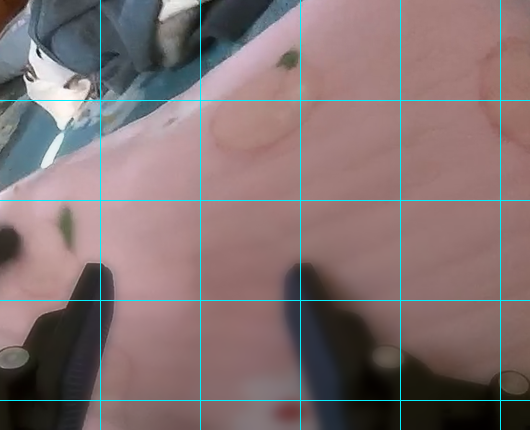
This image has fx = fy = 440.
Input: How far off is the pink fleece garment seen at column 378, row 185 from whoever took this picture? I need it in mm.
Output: From where the picture was taken, the pink fleece garment seen at column 378, row 185 is about 137 mm away.
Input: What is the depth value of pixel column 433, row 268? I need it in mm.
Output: Pixel column 433, row 268 appears at a camera distance of 116 mm.
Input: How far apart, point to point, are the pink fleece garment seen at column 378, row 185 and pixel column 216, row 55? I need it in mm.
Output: The estimated distance from pixel column 216, row 55 to the pink fleece garment seen at column 378, row 185 is 257 mm.
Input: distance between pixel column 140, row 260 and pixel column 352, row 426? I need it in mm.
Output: Straight-line distance, pixel column 140, row 260 to pixel column 352, row 426: 131 mm.
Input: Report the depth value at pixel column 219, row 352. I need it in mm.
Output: Measured from the camera, pixel column 219, row 352 is 145 mm away.
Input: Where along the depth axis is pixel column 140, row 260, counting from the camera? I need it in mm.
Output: The scene depth at pixel column 140, row 260 is 181 mm.
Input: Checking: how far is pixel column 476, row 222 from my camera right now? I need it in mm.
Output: In camera coordinates, pixel column 476, row 222 has a depth of 115 mm.
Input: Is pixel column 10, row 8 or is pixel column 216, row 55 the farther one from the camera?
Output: Seen from the camera, of pixel column 10, row 8 and pixel column 216, row 55 the further one is pixel column 10, row 8.
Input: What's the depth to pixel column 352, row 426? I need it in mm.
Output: From where the picture was taken, pixel column 352, row 426 is about 72 mm away.
